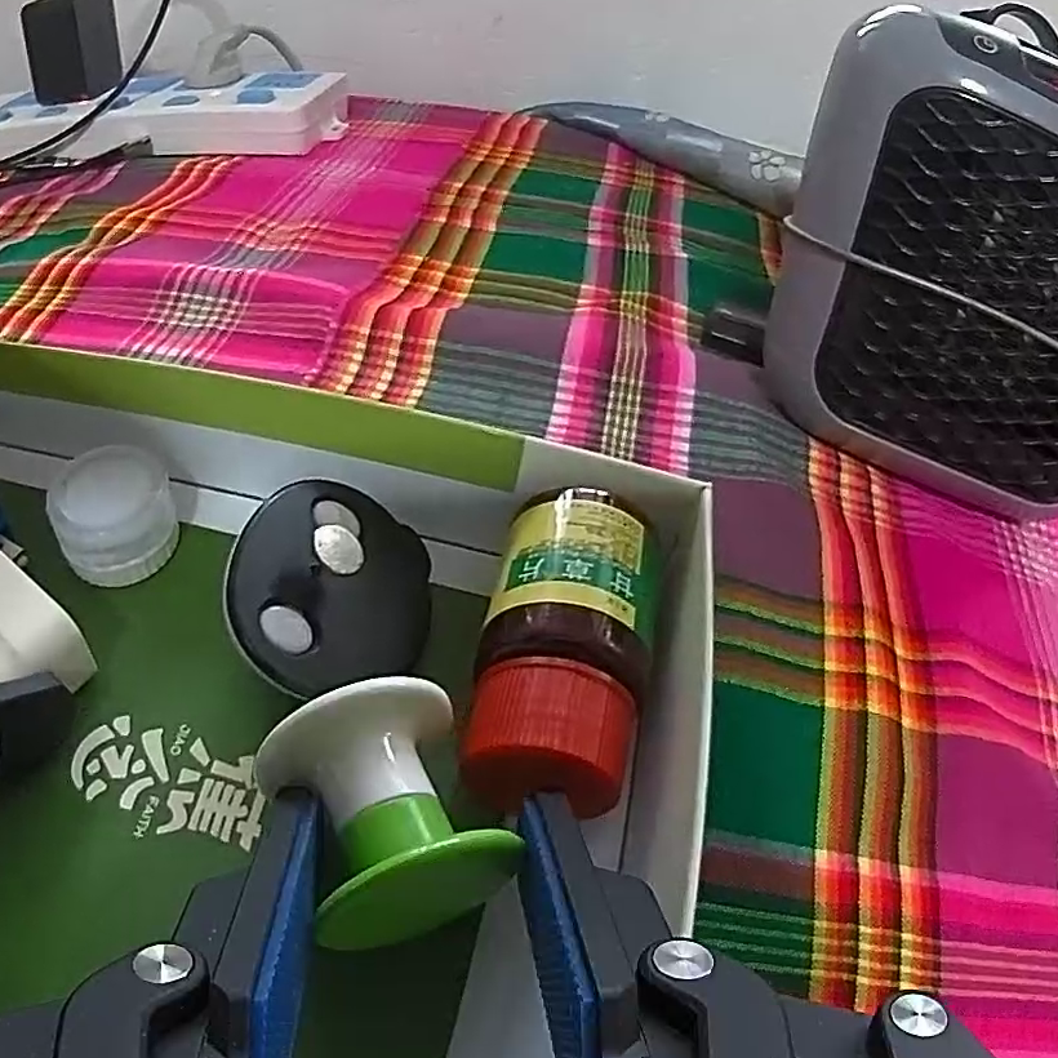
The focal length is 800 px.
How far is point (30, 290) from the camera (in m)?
0.247
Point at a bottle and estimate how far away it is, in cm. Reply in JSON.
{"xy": [568, 638], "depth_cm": 12.7}
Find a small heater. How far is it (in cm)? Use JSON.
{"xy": [1000, 263], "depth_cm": 14.0}
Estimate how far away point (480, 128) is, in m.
0.361
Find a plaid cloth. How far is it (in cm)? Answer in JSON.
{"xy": [1000, 650], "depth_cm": 16.4}
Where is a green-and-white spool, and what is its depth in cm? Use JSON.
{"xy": [387, 812], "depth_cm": 10.9}
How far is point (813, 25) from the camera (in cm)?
29.4
